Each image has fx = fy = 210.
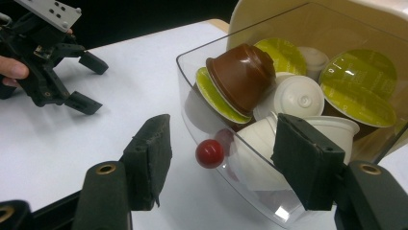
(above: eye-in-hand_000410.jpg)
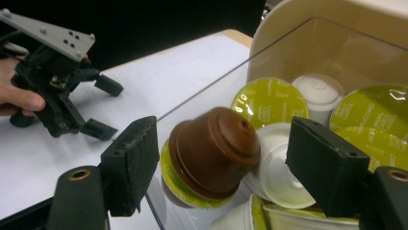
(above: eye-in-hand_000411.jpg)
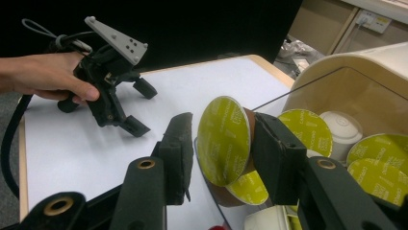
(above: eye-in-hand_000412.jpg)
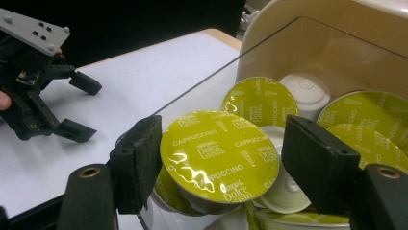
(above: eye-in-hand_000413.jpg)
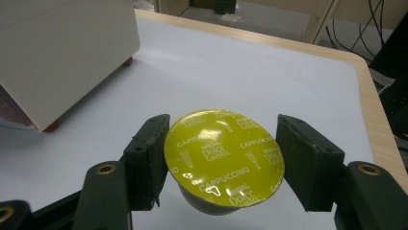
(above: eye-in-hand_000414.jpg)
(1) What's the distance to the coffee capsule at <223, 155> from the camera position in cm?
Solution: about 8.6cm
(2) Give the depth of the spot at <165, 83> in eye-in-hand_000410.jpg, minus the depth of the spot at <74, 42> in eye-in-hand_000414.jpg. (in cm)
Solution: 18.0cm
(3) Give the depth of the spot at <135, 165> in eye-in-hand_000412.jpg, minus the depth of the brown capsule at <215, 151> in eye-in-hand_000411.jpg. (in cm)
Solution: -3.0cm
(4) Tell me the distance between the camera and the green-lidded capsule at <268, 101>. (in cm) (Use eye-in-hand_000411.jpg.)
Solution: about 14.0cm
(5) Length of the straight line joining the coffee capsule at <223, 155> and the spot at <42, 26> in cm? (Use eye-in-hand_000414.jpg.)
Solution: about 16.4cm
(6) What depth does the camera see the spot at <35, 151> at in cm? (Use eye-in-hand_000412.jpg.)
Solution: about 27.7cm
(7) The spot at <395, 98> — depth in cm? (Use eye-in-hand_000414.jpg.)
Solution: about 113.8cm
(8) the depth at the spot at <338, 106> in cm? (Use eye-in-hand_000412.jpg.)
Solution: about 21.2cm
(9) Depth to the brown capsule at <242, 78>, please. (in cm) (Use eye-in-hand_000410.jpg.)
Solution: about 16.5cm
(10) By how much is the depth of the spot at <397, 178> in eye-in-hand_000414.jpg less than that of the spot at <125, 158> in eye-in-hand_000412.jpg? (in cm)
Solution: 8.7cm
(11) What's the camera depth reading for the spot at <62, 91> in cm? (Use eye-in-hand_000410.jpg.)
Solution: about 25.2cm
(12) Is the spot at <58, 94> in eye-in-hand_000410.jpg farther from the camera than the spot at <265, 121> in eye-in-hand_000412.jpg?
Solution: yes
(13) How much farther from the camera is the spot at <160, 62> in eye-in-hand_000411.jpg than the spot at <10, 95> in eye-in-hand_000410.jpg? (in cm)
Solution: 13.6cm
